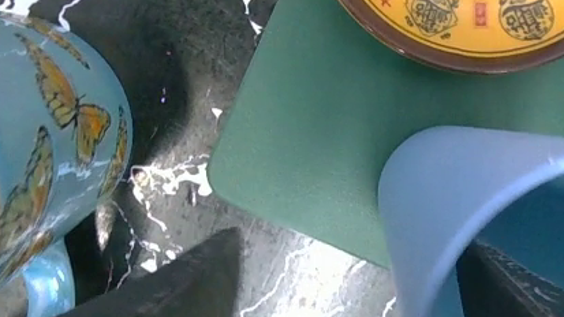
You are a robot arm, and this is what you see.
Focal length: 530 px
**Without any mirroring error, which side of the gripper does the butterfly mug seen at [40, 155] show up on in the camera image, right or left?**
Left.

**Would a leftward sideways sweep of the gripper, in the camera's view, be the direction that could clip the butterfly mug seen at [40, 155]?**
Yes.

